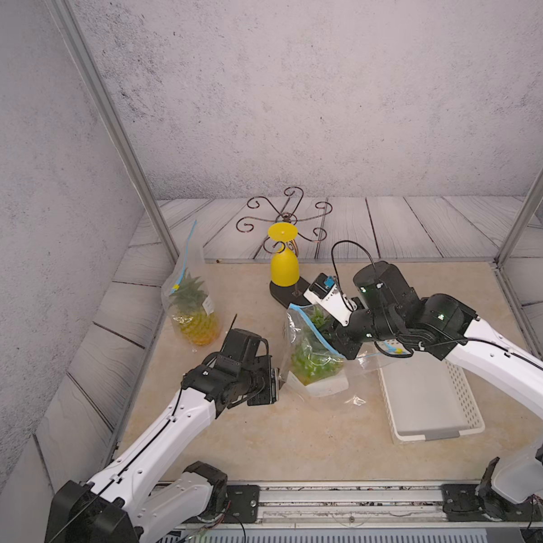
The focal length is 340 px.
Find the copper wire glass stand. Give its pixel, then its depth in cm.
(288, 291), 111.8 cm
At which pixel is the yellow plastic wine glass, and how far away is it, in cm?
(284, 264), 89.7 cm
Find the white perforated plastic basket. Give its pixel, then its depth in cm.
(424, 400), 87.8 cm
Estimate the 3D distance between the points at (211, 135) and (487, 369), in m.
0.876
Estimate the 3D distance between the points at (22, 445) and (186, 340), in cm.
39.8
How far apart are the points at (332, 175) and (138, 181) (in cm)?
57.0
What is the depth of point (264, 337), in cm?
67.9
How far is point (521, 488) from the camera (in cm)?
58.5
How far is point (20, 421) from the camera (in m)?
0.618
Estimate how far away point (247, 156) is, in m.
0.979
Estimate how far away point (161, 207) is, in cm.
110.0
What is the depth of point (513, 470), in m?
0.573
